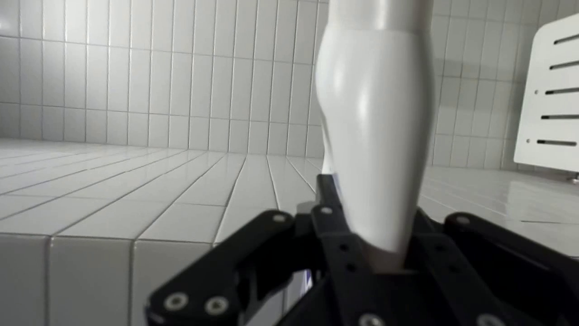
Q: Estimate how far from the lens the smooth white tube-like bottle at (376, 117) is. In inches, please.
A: 4.1 in.
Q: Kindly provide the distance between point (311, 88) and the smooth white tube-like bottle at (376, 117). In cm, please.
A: 110.7 cm.
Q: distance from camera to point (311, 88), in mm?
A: 1182 mm.
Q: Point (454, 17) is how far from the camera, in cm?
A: 127.9 cm.
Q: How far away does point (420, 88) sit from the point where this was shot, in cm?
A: 10.4 cm.
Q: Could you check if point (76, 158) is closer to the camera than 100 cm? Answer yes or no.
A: Yes.
